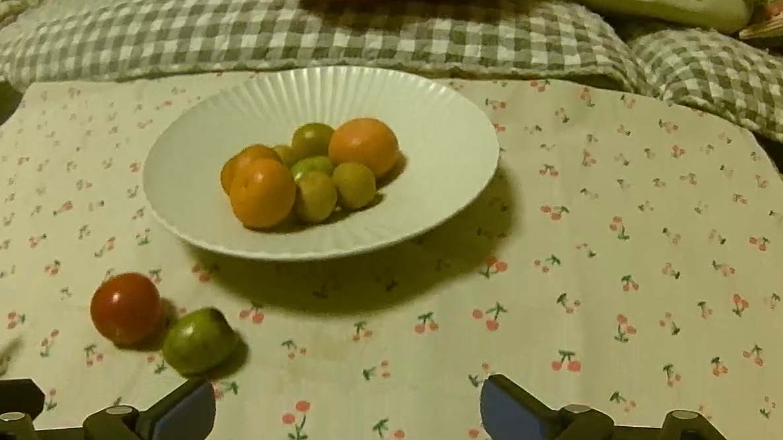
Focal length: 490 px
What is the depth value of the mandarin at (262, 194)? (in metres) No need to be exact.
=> 0.24 m.
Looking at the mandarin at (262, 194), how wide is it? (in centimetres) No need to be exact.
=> 3 cm.
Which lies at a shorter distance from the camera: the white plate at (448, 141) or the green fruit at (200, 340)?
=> The green fruit.
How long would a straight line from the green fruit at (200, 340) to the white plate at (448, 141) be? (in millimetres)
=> 188 mm.
